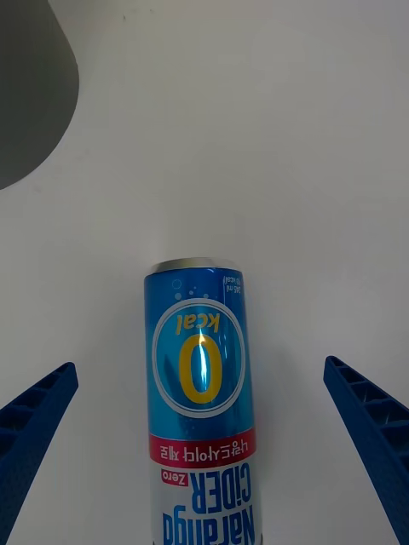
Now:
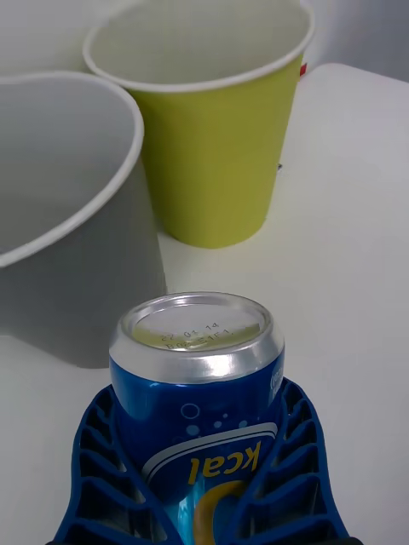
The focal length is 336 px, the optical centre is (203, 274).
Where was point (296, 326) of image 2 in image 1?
[287, 69]
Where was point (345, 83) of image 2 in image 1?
out of view
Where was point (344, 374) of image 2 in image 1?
[371, 131]
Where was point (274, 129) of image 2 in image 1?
out of view
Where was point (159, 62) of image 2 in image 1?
out of view
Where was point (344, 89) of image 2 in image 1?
out of view
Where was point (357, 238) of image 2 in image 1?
out of view
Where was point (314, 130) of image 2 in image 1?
out of view
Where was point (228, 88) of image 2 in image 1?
out of view
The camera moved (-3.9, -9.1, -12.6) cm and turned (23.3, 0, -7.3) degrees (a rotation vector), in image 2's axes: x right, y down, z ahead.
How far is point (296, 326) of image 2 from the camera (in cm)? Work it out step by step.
Match in image 1: (287, 69)
Lens distortion: small
Corrected for the turn = (287, 69) rotated by (-23.3, 0, 7.3) degrees = (290, 236)
Parallax in y = 236 − 326 = -90 px
Pixels from centre = 236 − 274 = -38 px
Depth = (focal length × move down − pixels from centre × move ahead) ÷ parallax = (336 × (-9.1) − (-38) × (-12.6)) ÷ (-90) = (-3057.6 − 478.8) ÷ (-90) = -3536.4 ÷ (-90) = 39.3 cm
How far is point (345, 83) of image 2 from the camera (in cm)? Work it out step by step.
Match in image 1: out of view, so can't triangulate
Depth ≈ 68.7 cm
